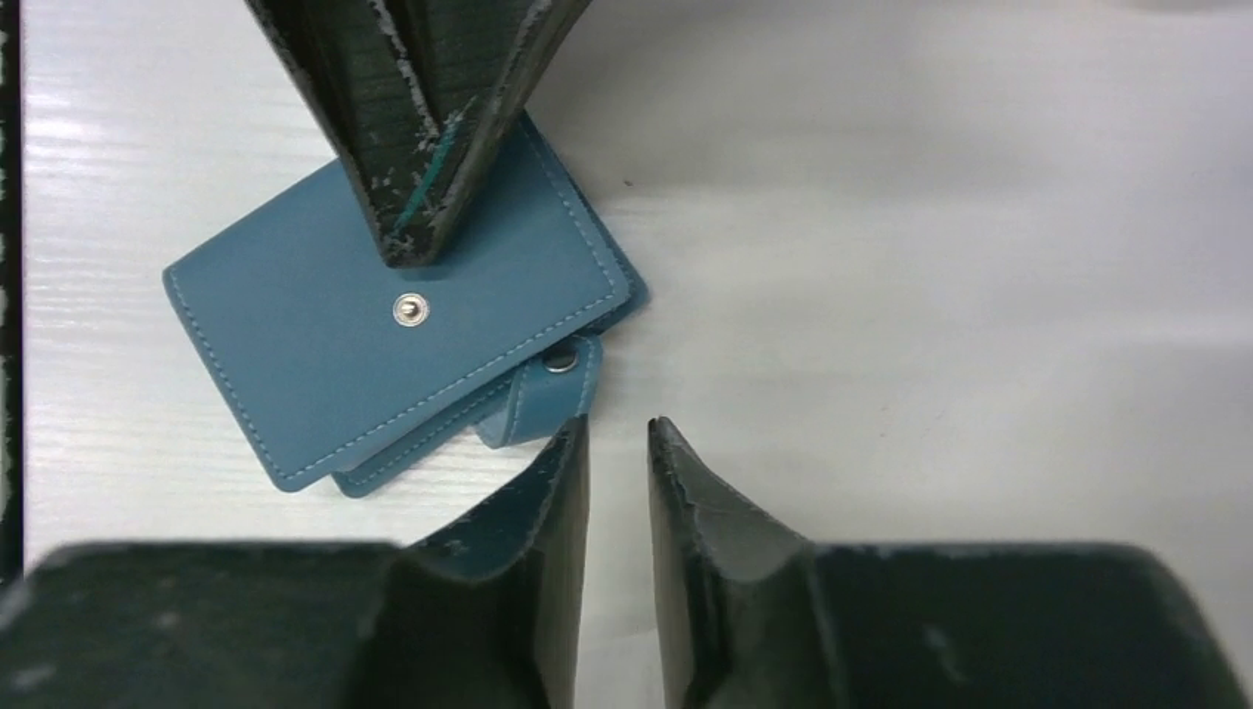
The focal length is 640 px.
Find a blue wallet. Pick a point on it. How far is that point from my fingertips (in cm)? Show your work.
Where the fingertips would meet: pixel (616, 429), depth ~ 15.0 cm
Blue wallet: pixel (367, 355), depth ~ 16.2 cm
Ahead = object depth - fingertip depth = 16.2 - 15.0 = 1.2 cm
Right of the fingertips ~ -6.3 cm
Down from the fingertips ~ -1.7 cm
Straight-line distance = sqrt(ahead**2 + right**2 + down**2) = sqrt(1.2**2 + (-6.3)**2 + (-1.7)**2) = 6.6 cm
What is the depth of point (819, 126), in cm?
18.4
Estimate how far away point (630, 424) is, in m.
0.185
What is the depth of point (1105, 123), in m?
0.186
